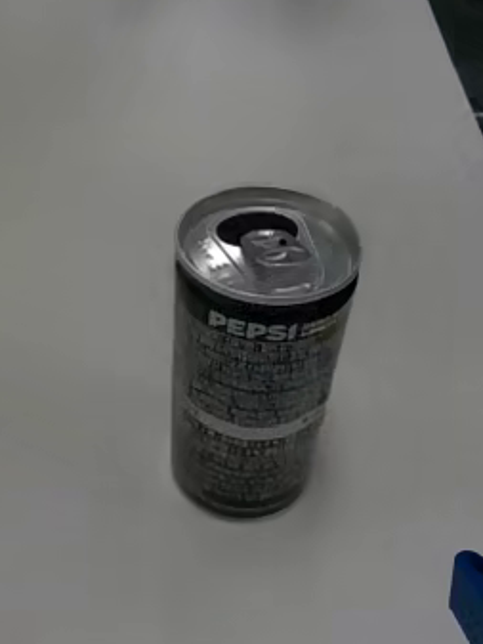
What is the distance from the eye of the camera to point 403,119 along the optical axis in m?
0.488

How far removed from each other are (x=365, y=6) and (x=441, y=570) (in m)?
0.498

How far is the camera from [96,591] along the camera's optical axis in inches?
9.39

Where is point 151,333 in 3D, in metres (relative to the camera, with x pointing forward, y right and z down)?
(0.331, -0.040, 0.005)

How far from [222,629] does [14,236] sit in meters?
0.229

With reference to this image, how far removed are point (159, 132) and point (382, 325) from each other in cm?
19.8

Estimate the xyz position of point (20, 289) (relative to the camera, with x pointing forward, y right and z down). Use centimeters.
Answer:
(34.6, -10.4, -1.5)

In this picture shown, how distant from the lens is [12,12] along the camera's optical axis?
0.581 m

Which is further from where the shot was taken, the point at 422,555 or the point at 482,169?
the point at 482,169

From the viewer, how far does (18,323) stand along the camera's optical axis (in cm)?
32.9

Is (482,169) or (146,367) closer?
(146,367)

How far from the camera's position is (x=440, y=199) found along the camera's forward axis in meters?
0.425

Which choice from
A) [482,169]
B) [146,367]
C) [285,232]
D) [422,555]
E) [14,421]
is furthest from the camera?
[482,169]

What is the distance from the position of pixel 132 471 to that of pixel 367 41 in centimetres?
41.8

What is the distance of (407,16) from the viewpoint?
61.4 centimetres

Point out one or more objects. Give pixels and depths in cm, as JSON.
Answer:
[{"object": "can", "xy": [262, 356], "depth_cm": 20.8}]

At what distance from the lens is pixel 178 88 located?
1.649 ft

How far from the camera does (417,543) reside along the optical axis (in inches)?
10.35
